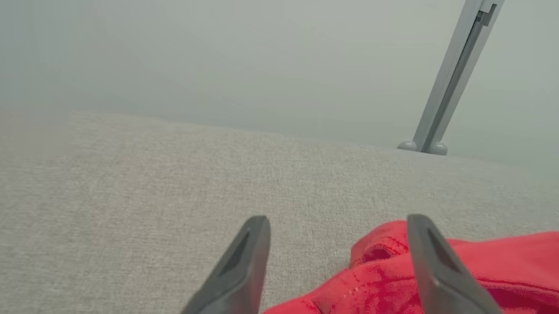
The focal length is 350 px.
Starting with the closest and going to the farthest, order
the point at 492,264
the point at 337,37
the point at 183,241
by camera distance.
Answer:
the point at 492,264
the point at 183,241
the point at 337,37

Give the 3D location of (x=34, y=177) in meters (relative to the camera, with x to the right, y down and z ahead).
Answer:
(-0.159, 0.015, 0.261)

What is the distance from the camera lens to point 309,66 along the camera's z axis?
61.4 centimetres

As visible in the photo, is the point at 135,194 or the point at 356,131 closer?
the point at 135,194

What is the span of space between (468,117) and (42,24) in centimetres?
72.3

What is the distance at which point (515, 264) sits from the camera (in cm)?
14.1

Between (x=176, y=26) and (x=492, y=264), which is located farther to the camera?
(x=176, y=26)

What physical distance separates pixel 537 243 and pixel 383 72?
490 millimetres

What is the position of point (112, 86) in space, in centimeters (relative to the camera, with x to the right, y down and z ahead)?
(-26.6, -11.1, 64.5)

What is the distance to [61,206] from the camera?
23.6 centimetres

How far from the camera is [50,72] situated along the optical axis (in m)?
0.64

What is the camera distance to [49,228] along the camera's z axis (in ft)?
0.72

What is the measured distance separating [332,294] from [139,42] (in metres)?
0.58

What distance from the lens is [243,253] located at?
9.0cm

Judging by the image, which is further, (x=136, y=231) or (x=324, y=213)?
(x=324, y=213)

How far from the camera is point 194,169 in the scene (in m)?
0.29

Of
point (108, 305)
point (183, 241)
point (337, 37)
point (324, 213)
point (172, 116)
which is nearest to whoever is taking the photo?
point (108, 305)

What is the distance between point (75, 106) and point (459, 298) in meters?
0.71

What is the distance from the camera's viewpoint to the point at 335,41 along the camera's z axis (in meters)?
0.59

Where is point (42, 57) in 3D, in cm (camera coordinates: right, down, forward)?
(-35.7, -14.9, 62.4)

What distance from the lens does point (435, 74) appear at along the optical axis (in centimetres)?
61.2

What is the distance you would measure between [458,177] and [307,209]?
17.7cm

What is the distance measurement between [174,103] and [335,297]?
1.914 ft
